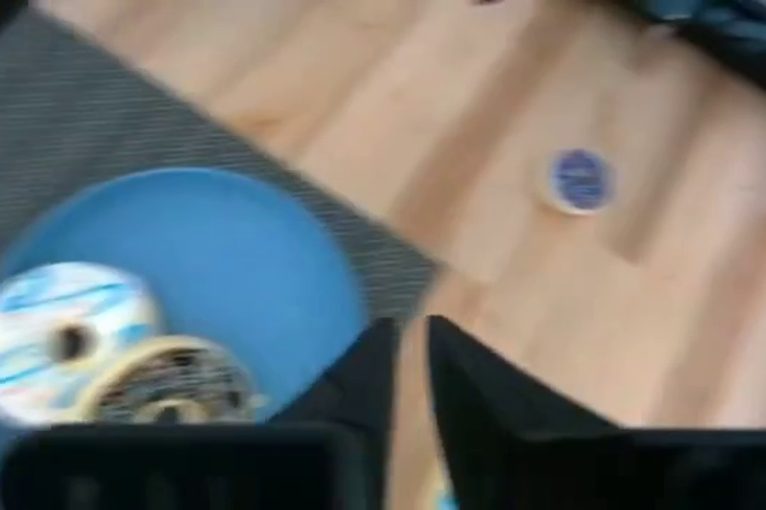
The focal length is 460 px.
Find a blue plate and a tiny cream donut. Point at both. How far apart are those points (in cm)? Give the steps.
Blue plate: at (241, 262), depth: about 28.0 cm
Tiny cream donut: at (178, 381), depth: about 21.4 cm
Gap in the image plane: about 5.6 cm
Depth gap = 28.0 - 21.4 = 6.6 cm
Straight-line distance = sqrt(gap in the image plane^2 + depth gap^2) = sqrt(5.6^2 + 6.6^2) = 8.7 cm
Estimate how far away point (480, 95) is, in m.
0.349
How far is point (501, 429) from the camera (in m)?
0.059
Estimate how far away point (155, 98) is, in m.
0.309
